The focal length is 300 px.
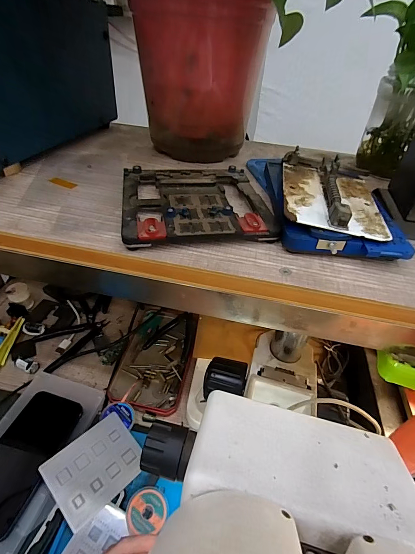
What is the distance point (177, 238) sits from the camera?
218mm

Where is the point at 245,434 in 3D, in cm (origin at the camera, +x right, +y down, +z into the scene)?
(2.0, 8.3, 16.0)

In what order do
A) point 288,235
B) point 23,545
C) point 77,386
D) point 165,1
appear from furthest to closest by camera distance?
1. point 77,386
2. point 23,545
3. point 165,1
4. point 288,235

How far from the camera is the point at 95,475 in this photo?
1.161 feet

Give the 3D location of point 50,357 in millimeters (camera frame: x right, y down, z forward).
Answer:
(-249, 127, 480)

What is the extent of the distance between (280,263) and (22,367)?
425 mm

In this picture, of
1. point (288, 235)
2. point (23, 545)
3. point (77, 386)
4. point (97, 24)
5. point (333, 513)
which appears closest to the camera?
point (333, 513)

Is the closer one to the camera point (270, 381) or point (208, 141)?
point (270, 381)

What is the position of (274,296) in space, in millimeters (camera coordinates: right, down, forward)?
(47, 13, 212)

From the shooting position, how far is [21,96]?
0.930 ft

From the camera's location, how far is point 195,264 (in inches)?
8.33

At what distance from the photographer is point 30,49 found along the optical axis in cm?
28.1

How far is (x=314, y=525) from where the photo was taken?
0.123 m

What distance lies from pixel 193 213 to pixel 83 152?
191mm

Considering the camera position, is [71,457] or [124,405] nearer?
[71,457]

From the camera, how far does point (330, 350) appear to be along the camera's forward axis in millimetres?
482

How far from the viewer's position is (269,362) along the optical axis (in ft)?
0.986

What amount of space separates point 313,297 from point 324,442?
0.283ft

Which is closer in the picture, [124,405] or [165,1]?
[165,1]

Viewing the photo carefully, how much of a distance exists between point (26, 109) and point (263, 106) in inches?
33.79

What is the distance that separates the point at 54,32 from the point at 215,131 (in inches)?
7.34

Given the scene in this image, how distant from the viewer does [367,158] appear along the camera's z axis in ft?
1.166

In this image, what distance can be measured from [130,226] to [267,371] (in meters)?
0.182
